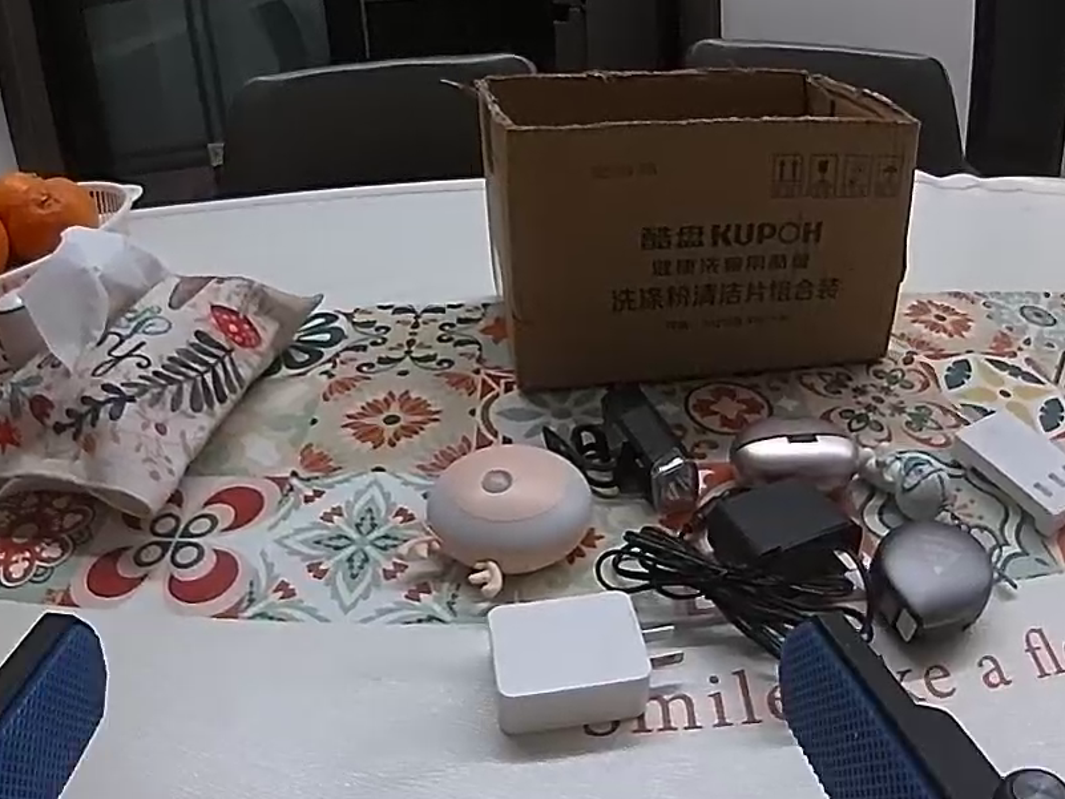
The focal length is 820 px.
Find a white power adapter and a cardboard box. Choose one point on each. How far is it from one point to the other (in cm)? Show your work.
White power adapter: at (572, 662), depth: about 26.8 cm
Cardboard box: at (684, 225), depth: about 39.6 cm
Gap across the image: about 19.3 cm
Depth gap = 39.6 - 26.8 = 12.8 cm
Straight-line distance = sqrt(gap across the image^2 + depth gap^2) = sqrt(19.3^2 + 12.8^2) = 23.2 cm
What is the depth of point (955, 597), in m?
0.261
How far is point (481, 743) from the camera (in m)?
0.268
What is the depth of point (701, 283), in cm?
41.4
